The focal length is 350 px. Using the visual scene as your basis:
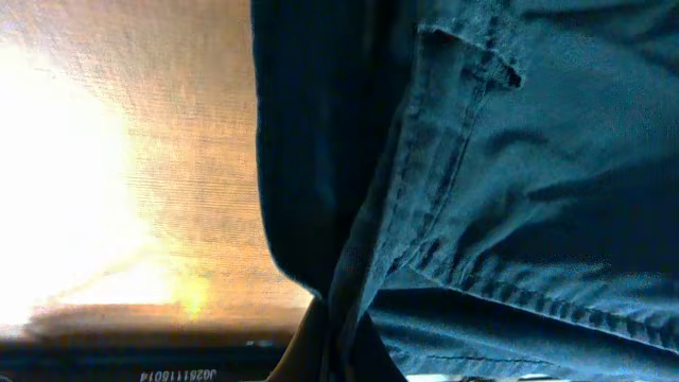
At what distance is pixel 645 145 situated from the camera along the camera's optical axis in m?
0.179

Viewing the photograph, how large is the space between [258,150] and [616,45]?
16.6 centimetres

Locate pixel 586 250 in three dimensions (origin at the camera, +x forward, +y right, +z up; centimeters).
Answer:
(20.6, 14.8, -3.6)

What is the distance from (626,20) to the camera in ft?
0.487

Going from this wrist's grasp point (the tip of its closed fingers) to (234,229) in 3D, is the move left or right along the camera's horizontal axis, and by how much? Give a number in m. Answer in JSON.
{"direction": "left", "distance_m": 0.057}

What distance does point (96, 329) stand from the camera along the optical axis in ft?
0.699

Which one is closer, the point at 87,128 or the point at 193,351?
the point at 87,128

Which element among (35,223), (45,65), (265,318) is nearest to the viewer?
(45,65)

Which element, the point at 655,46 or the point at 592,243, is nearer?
the point at 655,46

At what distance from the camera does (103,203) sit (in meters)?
0.169

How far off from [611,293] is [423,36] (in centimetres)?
20.6

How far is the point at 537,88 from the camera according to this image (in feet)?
0.517

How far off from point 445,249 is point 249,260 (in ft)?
0.368

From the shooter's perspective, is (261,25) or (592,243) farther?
(592,243)

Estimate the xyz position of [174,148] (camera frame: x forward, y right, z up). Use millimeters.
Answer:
(160, -77, 20)

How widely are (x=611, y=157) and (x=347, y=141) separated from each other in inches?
5.66

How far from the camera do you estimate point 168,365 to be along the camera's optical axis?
0.728 feet

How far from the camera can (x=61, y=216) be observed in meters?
0.169

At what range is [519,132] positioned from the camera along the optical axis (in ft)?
0.548

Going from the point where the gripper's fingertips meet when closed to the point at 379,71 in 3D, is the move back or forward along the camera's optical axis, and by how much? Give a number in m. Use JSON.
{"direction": "forward", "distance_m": 0.050}

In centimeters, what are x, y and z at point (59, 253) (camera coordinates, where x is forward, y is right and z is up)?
(18.0, -14.8, -3.3)

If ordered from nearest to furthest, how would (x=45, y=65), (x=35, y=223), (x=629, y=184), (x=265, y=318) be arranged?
(x=45, y=65)
(x=35, y=223)
(x=629, y=184)
(x=265, y=318)

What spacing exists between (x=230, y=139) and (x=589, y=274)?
22.5 cm

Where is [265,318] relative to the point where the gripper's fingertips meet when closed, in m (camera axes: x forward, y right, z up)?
(0.137, -0.050, -0.053)

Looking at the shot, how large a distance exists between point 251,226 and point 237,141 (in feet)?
0.167

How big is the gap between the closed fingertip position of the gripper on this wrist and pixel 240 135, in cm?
10.1

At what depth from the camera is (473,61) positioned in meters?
0.148
